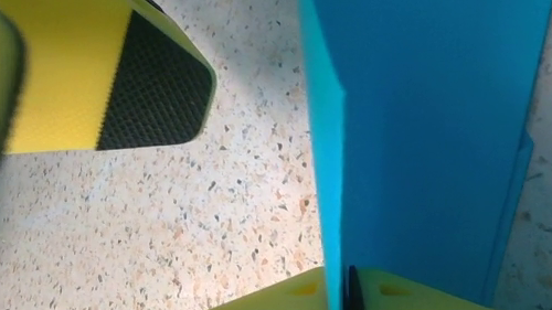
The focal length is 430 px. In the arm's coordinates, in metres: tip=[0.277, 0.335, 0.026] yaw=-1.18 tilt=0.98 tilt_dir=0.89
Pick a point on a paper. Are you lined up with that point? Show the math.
Paper: at (427, 79)
Spot straight below the gripper: (389, 288)
Error right in the image ~ 0.017 m
Error up in the image ~ 0.049 m
Image right, in the arm's axes = (cos(yaw), sin(yaw)) = (cos(-1.18), sin(-1.18)) = (0.381, -0.925)
Image up, in the arm's axes = (-sin(yaw), cos(yaw)) = (0.925, 0.381)
Move = error right * image right + error up * image up = 0.017 * (0.381, -0.925) + 0.049 * (0.925, 0.381) = (0.052, 0.003) m
New position = tip + move = (0.277, 0.335) + (0.052, 0.003) = (0.329, 0.338) m
Distance to move = sqrt(0.052**2 + 0.003**2) = 0.052 m
Lined up (within 0.02 m)? 0.052 >= 0.02, so no
